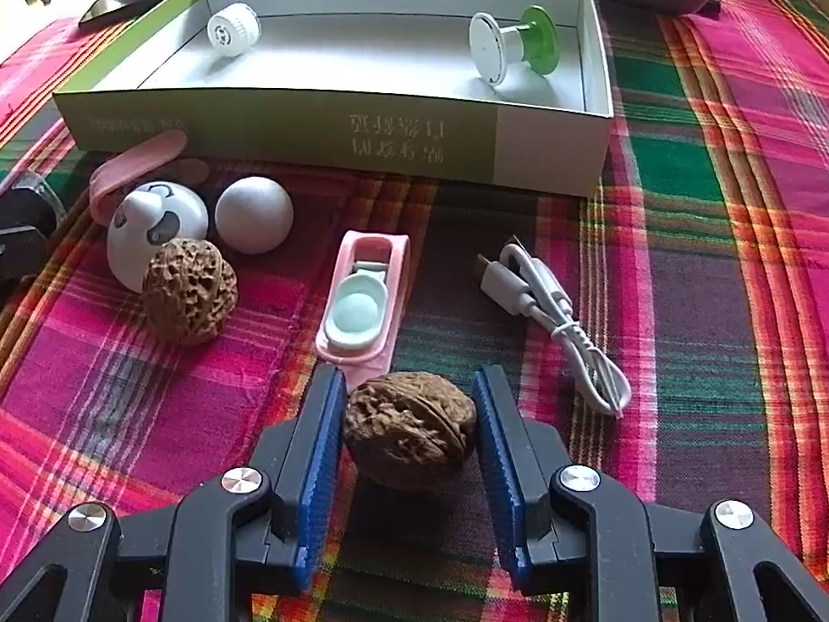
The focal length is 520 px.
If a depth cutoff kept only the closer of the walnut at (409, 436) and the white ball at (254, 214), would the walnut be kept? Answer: Yes.
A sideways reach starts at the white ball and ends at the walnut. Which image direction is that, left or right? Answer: Right.
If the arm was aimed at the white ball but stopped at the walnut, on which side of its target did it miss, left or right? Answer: Right.
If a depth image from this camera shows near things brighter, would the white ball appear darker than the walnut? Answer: Yes.
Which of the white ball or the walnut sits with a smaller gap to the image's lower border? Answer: The walnut.
